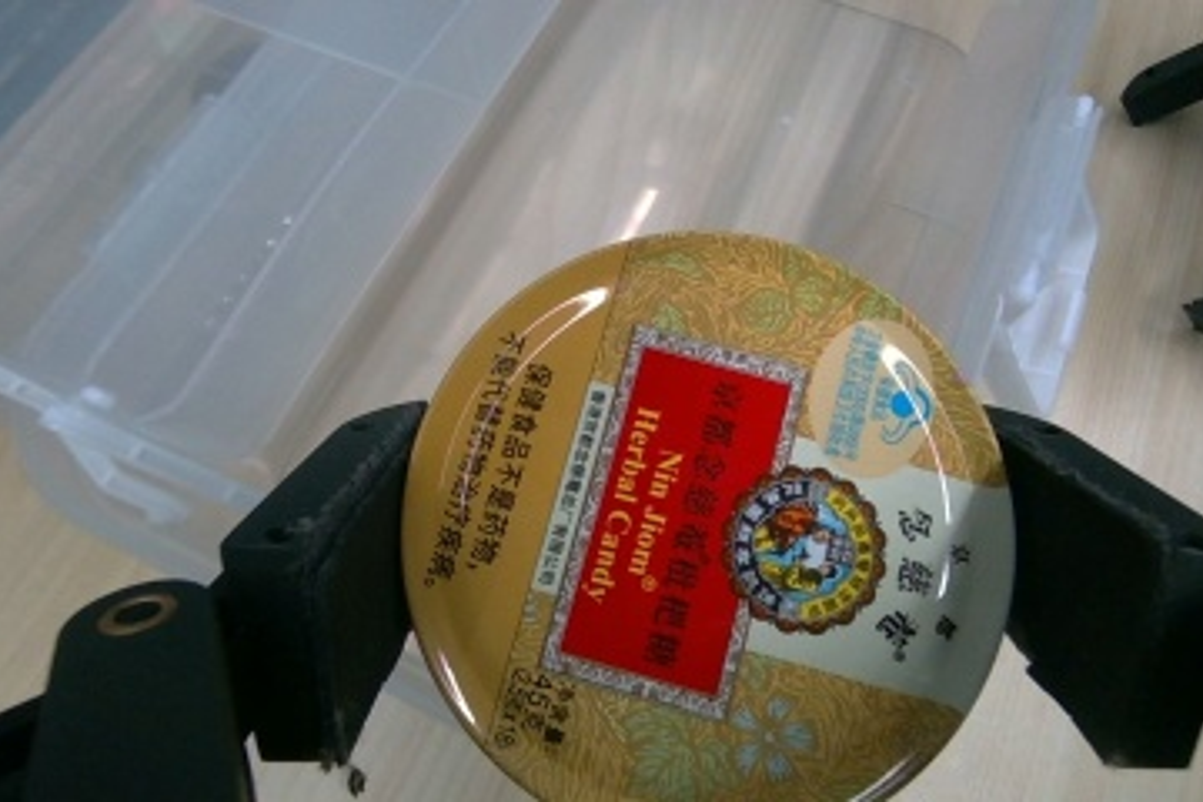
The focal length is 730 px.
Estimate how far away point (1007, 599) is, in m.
0.08
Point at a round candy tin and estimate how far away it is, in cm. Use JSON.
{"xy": [710, 522], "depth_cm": 7.7}
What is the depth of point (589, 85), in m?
0.31
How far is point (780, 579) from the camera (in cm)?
7.6
